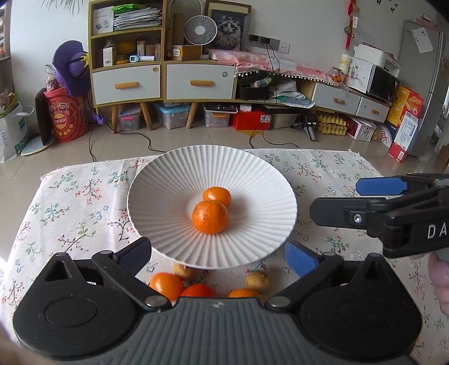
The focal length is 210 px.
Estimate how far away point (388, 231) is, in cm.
7.1
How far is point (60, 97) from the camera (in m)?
0.816
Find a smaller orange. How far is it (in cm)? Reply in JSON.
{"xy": [217, 197], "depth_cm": 26.1}
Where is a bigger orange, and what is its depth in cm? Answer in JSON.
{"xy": [210, 218], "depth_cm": 22.9}
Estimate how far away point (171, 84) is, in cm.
94.4
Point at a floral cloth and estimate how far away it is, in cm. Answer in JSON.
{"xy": [70, 202], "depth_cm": 26.5}
